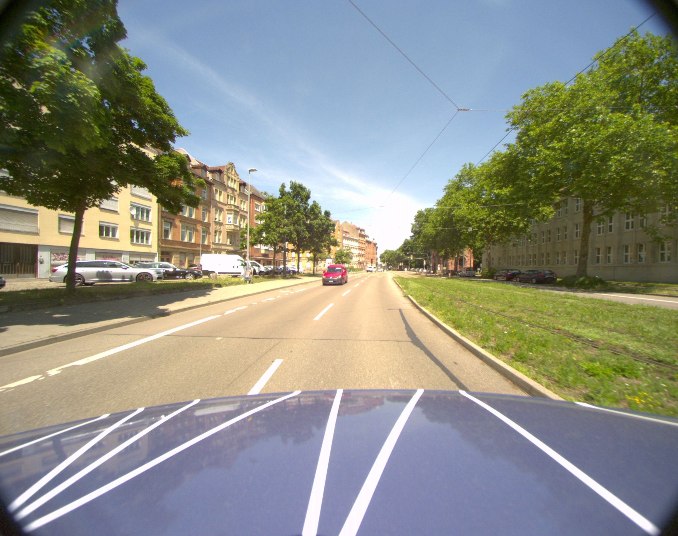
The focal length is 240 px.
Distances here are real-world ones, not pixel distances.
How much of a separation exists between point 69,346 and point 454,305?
33.7ft

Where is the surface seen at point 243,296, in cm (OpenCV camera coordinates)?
(-514, 140, 1268)

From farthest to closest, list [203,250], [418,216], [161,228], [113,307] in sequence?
1. [418,216]
2. [203,250]
3. [161,228]
4. [113,307]

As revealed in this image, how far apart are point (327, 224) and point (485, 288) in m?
18.2

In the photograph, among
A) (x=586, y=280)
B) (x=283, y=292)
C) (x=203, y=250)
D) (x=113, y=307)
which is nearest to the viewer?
(x=113, y=307)

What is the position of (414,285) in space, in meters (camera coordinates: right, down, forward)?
(5.38, 1.08, 17.23)

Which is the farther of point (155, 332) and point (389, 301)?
point (389, 301)

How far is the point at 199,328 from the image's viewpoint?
670 centimetres

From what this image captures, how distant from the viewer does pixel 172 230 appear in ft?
103

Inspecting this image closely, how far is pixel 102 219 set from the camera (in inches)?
921

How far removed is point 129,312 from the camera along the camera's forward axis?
797cm

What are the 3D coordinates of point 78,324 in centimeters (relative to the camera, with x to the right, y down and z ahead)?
(-705, 145, 641)

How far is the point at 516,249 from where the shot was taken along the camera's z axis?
1792 inches

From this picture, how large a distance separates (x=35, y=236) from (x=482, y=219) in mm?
46084

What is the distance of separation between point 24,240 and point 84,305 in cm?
1871

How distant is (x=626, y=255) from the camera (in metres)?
25.5

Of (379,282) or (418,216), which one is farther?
(418,216)

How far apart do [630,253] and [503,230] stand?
11.7 metres

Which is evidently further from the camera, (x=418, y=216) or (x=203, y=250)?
(x=418, y=216)

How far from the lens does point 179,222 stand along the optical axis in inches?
1279

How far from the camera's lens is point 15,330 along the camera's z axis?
5655 millimetres

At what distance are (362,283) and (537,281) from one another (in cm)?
1707

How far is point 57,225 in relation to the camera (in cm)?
2016
